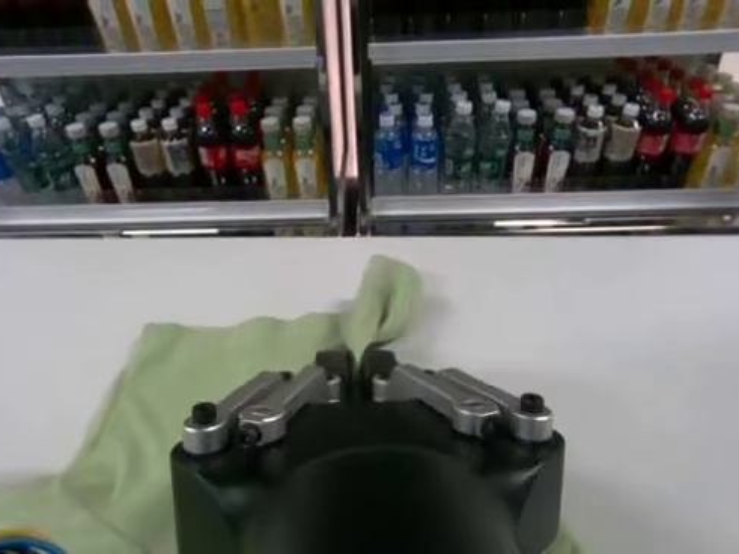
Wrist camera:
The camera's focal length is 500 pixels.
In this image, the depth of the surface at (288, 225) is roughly 1.104 m.
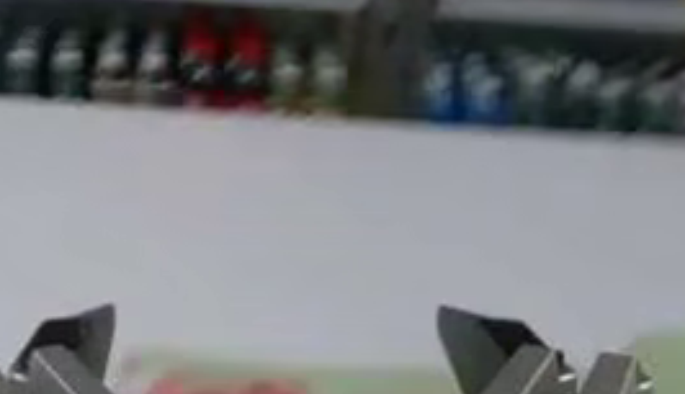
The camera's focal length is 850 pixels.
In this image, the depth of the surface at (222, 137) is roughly 0.524 m.
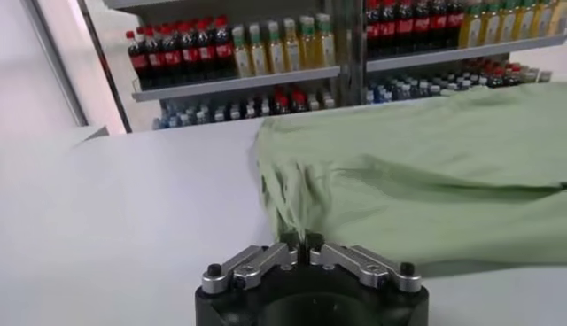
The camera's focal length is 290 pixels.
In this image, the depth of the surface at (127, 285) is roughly 0.213 m.
